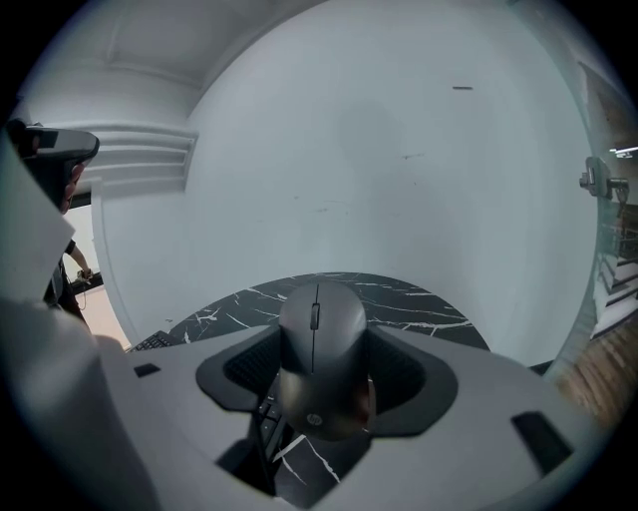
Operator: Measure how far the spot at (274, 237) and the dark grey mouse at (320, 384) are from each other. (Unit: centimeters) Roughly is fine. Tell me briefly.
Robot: I'd say 78 cm.
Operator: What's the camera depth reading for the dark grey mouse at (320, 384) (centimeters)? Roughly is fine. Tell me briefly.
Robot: About 7 cm from the camera.
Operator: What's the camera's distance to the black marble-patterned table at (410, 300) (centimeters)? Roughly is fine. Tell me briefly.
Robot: Around 35 cm.
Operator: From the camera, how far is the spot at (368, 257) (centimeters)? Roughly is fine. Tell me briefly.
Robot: The depth is 59 cm.
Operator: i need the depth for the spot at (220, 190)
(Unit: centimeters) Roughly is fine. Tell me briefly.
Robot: Somewhere near 92 cm.
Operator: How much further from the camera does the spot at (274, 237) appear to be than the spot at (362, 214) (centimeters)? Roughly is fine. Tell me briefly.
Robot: Looks like 24 cm.
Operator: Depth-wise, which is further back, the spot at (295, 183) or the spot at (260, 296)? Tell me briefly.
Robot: It would be the spot at (295, 183).
